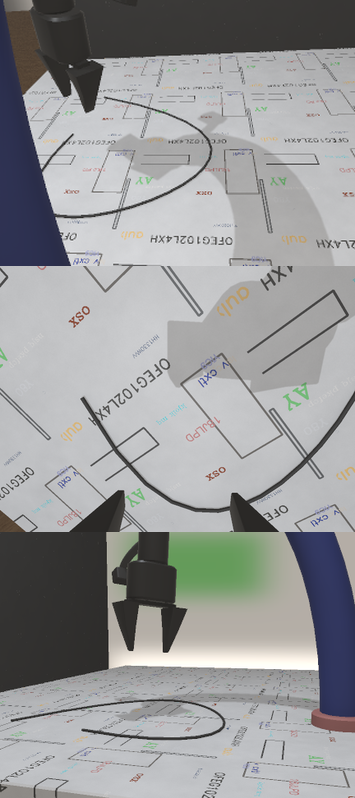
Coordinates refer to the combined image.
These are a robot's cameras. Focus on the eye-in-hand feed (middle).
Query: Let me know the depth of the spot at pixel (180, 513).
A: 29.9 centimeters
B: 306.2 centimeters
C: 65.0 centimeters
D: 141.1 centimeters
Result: A
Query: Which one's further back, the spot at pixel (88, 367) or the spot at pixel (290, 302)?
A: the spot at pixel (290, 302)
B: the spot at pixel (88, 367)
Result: B
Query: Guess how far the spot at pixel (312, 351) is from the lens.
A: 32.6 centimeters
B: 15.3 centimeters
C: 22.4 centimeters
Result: C
